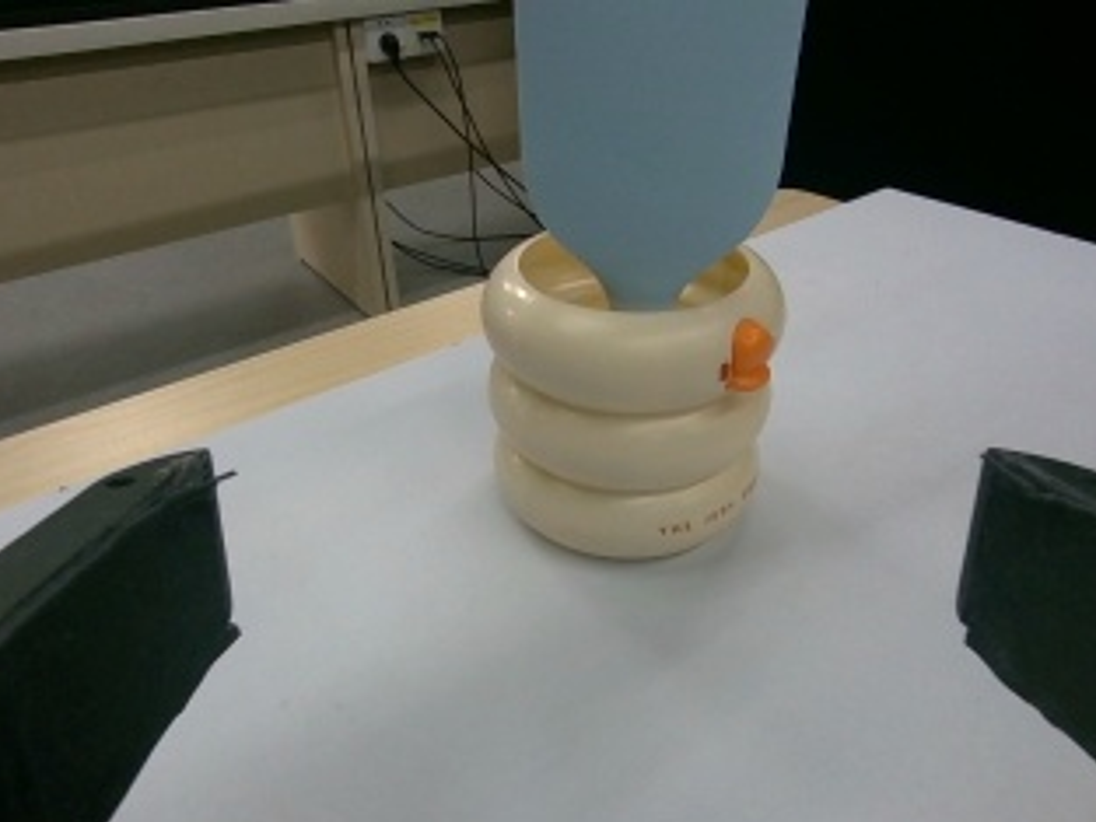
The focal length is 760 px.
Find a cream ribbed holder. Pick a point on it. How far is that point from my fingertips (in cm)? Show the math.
Where the fingertips would meet: pixel (601, 464), depth: about 11.2 cm
Cream ribbed holder: pixel (628, 390), depth: about 23.0 cm
Forward = object depth - fingertip depth = 23.0 - 11.2 = 11.8 cm
Right of the fingertips: about 1.9 cm
Down from the fingertips: about -1.5 cm
Total distance = sqrt(forward^2 + right^2 + down^2) = sqrt(11.8^2 + 1.9^2 + (-1.5)^2) = 12.0 cm
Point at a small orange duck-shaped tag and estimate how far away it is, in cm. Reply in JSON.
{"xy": [747, 369], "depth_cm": 23.0}
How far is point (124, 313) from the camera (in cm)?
209.6
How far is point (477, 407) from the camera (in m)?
0.374
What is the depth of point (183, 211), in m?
1.560
